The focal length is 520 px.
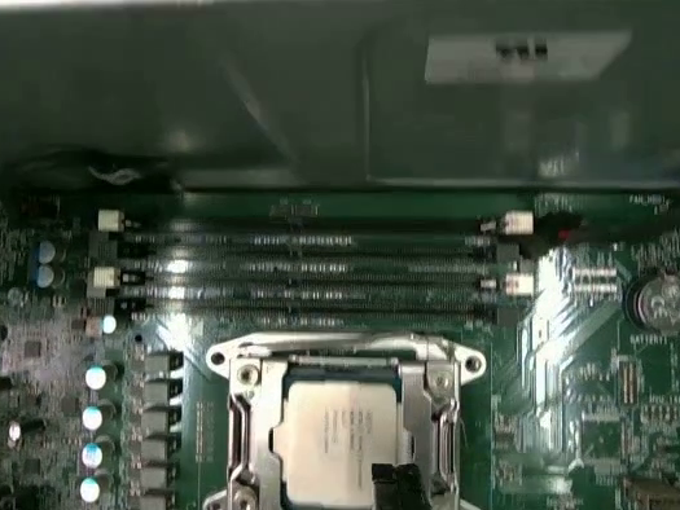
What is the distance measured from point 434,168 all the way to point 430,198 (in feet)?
0.079

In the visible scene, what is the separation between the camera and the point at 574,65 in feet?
0.286

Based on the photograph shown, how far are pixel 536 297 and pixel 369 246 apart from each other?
0.063 metres

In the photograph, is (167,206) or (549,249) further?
(167,206)

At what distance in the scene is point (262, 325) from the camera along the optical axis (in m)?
0.192

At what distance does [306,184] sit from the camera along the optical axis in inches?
7.54

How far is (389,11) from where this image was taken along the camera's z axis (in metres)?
0.072

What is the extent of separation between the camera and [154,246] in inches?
7.67

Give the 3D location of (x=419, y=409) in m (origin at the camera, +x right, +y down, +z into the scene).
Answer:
(0.028, 0.054, 0.182)

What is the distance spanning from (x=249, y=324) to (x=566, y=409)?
4.68 inches

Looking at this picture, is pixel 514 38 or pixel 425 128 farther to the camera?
pixel 425 128

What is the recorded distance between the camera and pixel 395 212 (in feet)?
0.627

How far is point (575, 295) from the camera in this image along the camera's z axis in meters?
0.187

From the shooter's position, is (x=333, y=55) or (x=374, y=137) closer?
(x=333, y=55)

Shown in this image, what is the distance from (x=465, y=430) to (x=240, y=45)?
15.4 centimetres

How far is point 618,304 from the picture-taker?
0.186 metres

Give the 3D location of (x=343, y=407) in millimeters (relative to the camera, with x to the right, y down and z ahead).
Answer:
(1, 53, 181)

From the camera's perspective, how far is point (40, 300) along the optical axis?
0.199 metres

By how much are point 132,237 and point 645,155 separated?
17.1 cm

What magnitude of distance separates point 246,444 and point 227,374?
2.6 centimetres

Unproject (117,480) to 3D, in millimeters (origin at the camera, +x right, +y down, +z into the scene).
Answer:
(-84, 86, 193)

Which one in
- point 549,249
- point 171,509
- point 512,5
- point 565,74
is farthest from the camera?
point 171,509

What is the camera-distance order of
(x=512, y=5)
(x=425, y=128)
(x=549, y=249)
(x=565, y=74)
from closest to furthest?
(x=512, y=5) < (x=565, y=74) < (x=425, y=128) < (x=549, y=249)
